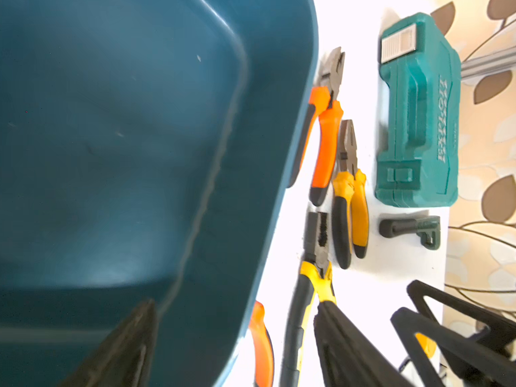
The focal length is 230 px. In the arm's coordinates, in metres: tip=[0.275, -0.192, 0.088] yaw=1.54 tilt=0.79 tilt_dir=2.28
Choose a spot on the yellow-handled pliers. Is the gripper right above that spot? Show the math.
Yellow-handled pliers: at (351, 225)
Where the gripper would land: (172, 265)
Gap right in the image ≈ 0.217 m
Gap up in the image ≈ 0.009 m
Image right, in the arm's axes = (cos(yaw), sin(yaw)) = (cos(1.54), sin(1.54)) = (0.031, 1.000)
Image up, in the arm's axes = (-sin(yaw), cos(yaw)) = (-1.000, 0.031)
Move = gap right × image right + gap up × image up = 0.217 × (0.031, 1.000) + 0.009 × (-1.000, 0.031) = (-0.002, 0.217) m
New position = tip + move = (0.275, -0.192) + (-0.002, 0.217) = (0.273, 0.025) m
Length of the move = √((-0.002)² + 0.217²) = 0.217 m
Lined up (within 0.02 m)? 0.217 ≥ 0.02, so no
